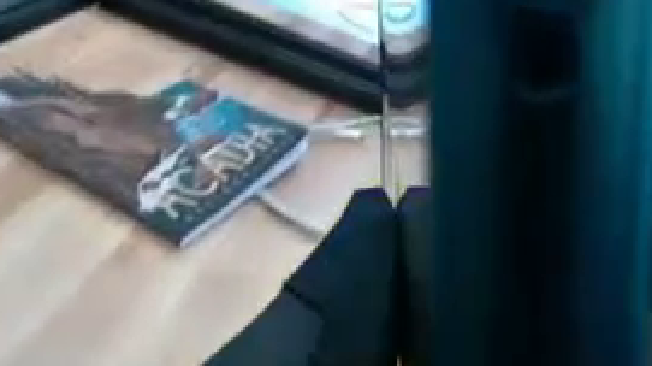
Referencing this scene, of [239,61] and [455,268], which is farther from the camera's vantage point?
[239,61]

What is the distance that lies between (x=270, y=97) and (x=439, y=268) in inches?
23.19

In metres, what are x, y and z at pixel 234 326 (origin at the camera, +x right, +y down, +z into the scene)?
(-0.045, 0.071, 0.405)

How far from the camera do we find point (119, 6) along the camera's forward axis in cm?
68.4

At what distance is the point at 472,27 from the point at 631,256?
0.062ft

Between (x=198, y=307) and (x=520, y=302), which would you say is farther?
(x=198, y=307)

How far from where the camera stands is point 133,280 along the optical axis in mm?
412

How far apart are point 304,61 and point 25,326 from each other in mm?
374

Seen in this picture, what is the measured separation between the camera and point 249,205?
1.632ft

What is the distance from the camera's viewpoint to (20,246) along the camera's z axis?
1.342ft

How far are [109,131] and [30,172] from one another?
0.06 meters

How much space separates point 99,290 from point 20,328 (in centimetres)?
4.5

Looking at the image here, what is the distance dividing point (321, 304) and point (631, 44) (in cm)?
3.8

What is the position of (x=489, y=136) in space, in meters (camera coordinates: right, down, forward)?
(0.011, -0.003, 0.050)

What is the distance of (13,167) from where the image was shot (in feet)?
1.52

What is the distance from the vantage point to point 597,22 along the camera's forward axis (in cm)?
4.7

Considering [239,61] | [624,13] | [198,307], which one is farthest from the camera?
[239,61]

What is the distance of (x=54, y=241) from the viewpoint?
420 mm

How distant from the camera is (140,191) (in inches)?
18.42

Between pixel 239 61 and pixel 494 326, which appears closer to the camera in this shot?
pixel 494 326

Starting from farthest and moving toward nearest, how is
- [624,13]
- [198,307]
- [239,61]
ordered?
1. [239,61]
2. [198,307]
3. [624,13]

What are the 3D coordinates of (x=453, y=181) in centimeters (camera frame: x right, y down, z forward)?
(0.8, 0.0, 5.1)

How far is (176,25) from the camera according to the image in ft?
2.23
